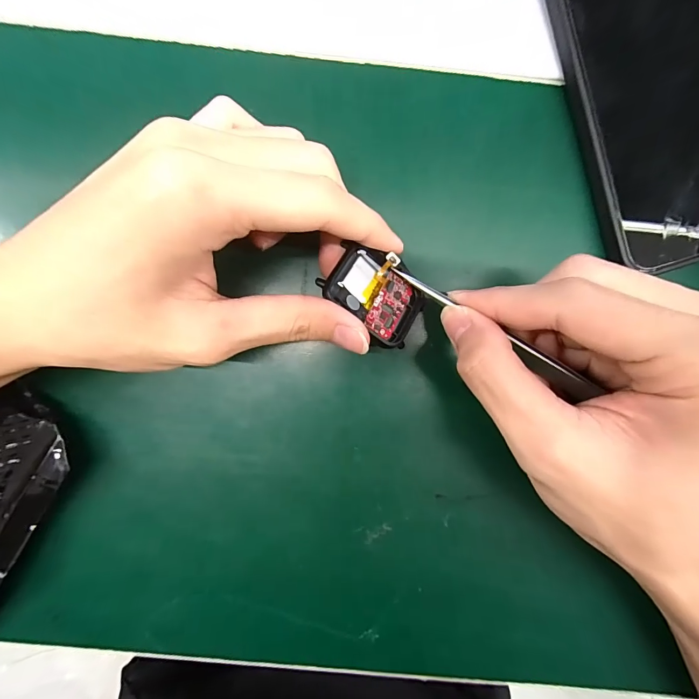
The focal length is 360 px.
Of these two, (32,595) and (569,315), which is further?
(32,595)

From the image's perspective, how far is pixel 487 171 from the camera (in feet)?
0.576

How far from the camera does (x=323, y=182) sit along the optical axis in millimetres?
126

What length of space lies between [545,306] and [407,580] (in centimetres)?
15.0

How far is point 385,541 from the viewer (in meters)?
0.182

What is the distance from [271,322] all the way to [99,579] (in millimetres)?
167

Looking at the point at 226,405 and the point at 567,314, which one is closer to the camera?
the point at 567,314

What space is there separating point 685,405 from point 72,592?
27.5 centimetres

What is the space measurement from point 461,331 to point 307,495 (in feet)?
0.355

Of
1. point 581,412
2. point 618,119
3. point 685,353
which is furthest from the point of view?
point 618,119

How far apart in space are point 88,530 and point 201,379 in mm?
98

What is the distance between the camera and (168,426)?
0.178m

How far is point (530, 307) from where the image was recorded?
0.426 ft

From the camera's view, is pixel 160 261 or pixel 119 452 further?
pixel 119 452

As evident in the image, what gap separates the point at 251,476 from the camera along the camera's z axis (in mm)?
178

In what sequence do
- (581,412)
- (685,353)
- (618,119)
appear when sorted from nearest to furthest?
(685,353) → (581,412) → (618,119)

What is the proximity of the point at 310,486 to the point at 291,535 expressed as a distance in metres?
0.027

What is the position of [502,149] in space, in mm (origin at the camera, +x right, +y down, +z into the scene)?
(74, -97, 175)

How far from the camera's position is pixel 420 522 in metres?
0.182

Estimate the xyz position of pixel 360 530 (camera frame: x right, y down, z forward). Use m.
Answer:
(0.005, 0.090, 0.181)

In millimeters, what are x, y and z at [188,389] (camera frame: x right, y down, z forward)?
(-79, 20, 178)

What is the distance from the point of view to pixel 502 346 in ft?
0.442

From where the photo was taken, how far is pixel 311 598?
0.184 meters
